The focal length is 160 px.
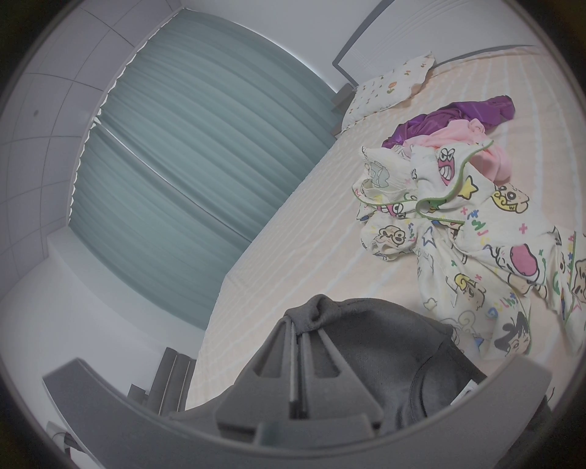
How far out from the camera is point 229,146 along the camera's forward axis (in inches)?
48.96

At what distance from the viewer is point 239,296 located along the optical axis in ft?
2.269

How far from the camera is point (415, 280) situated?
0.173m

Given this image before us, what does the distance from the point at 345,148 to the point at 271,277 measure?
73.2 cm

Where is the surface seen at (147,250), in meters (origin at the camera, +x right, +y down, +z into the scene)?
(-1.656, 0.178, 1.408)

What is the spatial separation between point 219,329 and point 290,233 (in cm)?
55.7

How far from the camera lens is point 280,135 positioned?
1287 millimetres

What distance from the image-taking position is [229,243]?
1.556m

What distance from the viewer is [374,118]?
0.641 m

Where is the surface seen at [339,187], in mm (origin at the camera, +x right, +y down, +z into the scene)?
(167, -168, 539)

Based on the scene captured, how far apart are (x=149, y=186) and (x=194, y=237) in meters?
0.710

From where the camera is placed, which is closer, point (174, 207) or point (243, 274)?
point (243, 274)

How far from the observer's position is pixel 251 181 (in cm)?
138.7

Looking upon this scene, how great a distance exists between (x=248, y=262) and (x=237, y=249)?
0.723 metres

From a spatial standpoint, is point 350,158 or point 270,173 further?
point 270,173

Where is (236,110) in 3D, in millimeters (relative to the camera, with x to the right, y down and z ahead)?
(-491, -1094, 1131)

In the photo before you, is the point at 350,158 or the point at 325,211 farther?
the point at 350,158

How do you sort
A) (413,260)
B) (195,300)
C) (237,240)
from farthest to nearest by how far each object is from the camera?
(195,300) → (237,240) → (413,260)

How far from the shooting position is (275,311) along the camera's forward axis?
39.0 cm

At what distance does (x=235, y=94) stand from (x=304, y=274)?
159.4 centimetres

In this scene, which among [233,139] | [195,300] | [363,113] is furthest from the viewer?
[195,300]

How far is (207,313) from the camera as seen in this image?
1.824 metres

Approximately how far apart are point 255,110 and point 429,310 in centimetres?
163.8
